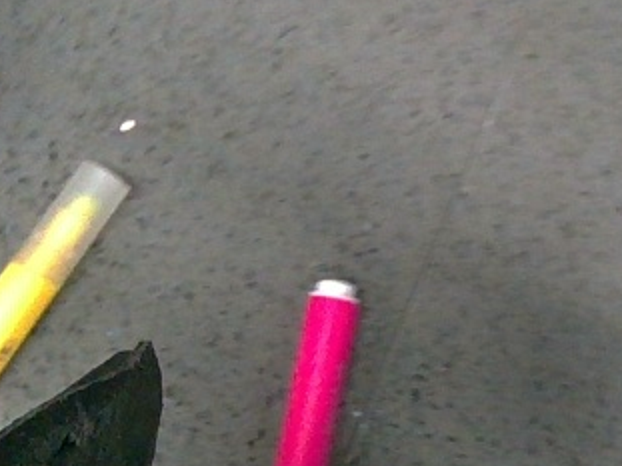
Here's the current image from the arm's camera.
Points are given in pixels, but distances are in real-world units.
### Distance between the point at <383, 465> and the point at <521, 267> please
Going straight from the point at <383, 465> to the point at <521, 267> covers 0.081 m.

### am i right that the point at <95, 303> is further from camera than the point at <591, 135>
No.

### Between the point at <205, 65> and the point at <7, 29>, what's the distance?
The straight-line distance between the point at <205, 65> and the point at <7, 29> is 0.058 m.

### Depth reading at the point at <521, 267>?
Judging by eye, the point at <521, 267> is 0.272 m from the camera.

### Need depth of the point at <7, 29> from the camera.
The z-distance from the camera to the point at <7, 29> is 0.249 m.

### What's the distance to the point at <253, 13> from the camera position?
Along the camera's viewing axis, the point at <253, 13> is 0.266 m out.

